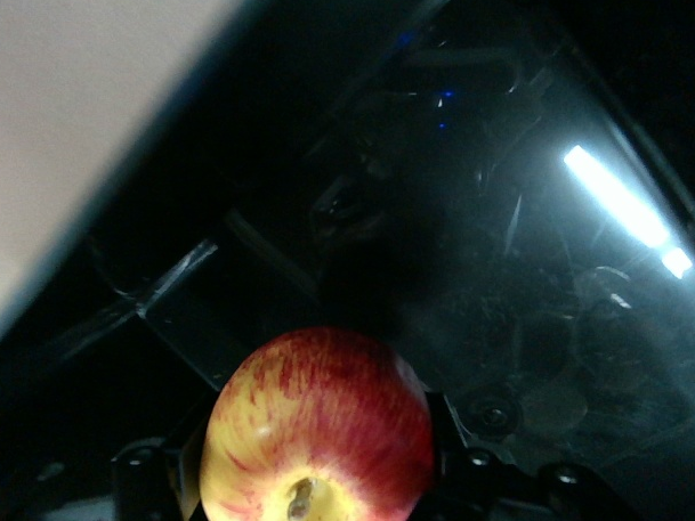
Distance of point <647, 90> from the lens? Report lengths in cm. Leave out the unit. 14.1
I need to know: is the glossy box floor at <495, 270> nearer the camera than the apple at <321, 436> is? No
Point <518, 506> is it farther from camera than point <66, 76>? No
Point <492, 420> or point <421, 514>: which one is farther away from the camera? point <492, 420>
